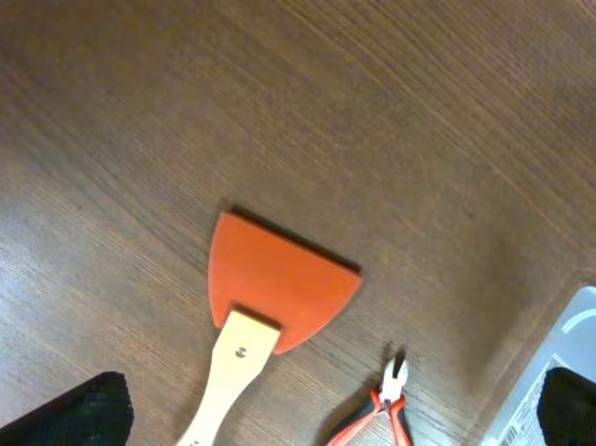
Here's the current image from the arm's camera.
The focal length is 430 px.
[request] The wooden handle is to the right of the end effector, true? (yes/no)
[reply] No
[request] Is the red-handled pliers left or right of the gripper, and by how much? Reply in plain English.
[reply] Relative to the jaws, the side-to-side position of the red-handled pliers is 3.2 cm right.
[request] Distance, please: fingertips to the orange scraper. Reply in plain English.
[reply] The separation between the fingertips and the orange scraper measures 18.5 cm.
